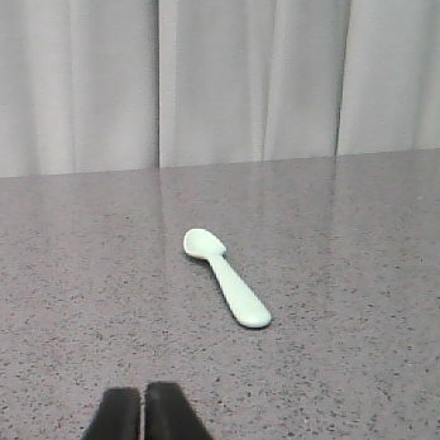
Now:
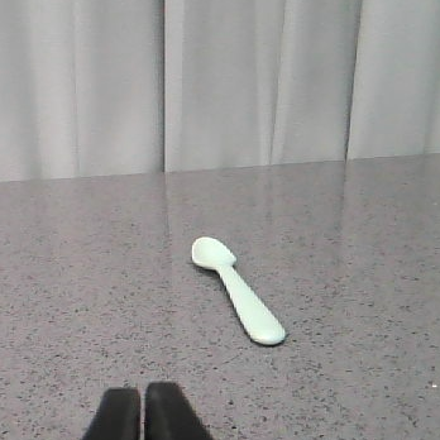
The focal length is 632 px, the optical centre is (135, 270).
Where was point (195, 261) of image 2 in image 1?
[187, 251]
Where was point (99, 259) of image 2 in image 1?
[94, 250]
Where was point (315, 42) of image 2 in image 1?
[305, 41]
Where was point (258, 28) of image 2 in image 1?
[250, 27]
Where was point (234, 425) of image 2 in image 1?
[220, 400]
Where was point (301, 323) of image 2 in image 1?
[286, 308]
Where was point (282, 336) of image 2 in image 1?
[268, 320]
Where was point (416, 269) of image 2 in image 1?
[398, 258]
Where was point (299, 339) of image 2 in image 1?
[283, 323]
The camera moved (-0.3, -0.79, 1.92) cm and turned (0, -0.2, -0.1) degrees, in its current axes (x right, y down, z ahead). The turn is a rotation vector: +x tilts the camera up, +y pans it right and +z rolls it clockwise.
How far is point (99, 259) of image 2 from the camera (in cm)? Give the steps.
Same point in image 1: (94, 250)
Lens distortion: small
Without the rotation = (94, 250) rotated by (0, 0.2, 0.1) degrees = (96, 250)
Disparity in y = 250 - 259 = -9 px, too small to triangulate
Depth by eye ~ 52.3 cm
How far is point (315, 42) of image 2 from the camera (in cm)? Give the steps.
Same point in image 1: (305, 41)
Lens distortion: small
Without the rotation = (305, 41) rotated by (0, 0.2, 0.1) degrees = (308, 41)
Disparity in x = 308 - 315 = -7 px, too small to triangulate
Depth by eye ~ 73.9 cm
